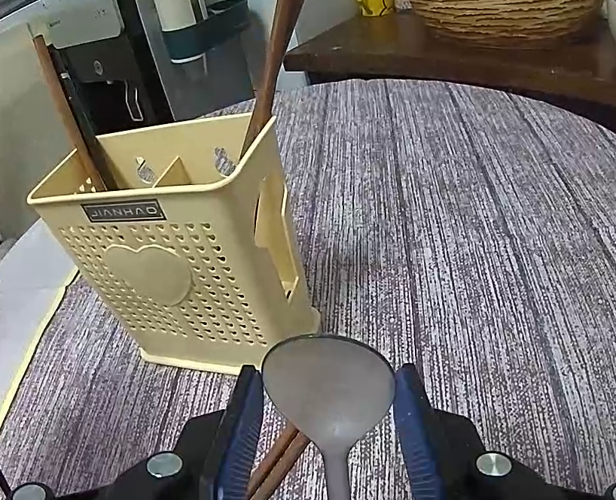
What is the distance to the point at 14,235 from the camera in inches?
37.44

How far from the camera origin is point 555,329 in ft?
0.89

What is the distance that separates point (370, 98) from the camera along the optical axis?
1.948 feet

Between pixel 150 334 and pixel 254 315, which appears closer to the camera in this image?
pixel 254 315

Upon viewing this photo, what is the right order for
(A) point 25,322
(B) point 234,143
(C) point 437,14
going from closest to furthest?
1. (B) point 234,143
2. (A) point 25,322
3. (C) point 437,14

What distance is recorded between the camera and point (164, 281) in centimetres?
24.8

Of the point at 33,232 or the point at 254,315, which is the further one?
the point at 33,232

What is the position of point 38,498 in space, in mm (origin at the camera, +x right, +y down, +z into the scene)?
(-49, 44, 64)

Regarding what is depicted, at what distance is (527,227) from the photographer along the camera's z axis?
1.141ft

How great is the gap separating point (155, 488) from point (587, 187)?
42.7 centimetres

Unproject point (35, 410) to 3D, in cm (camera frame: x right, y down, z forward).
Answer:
(-21.9, 12.7, 30.9)

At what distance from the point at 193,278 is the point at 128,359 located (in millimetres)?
140

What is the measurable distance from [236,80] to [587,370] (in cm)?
95.2

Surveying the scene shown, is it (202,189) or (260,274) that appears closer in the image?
(202,189)

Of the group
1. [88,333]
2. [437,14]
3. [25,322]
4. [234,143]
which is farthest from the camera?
[437,14]

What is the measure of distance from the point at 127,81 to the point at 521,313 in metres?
0.85

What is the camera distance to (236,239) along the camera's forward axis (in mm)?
212

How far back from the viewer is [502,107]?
0.51m

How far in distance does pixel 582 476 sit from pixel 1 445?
1.327ft

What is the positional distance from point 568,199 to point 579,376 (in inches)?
7.40

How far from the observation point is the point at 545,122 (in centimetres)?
46.9

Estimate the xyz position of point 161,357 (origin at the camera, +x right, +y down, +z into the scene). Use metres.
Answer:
(-0.108, 0.078, 0.321)

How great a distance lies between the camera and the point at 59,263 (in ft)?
1.50
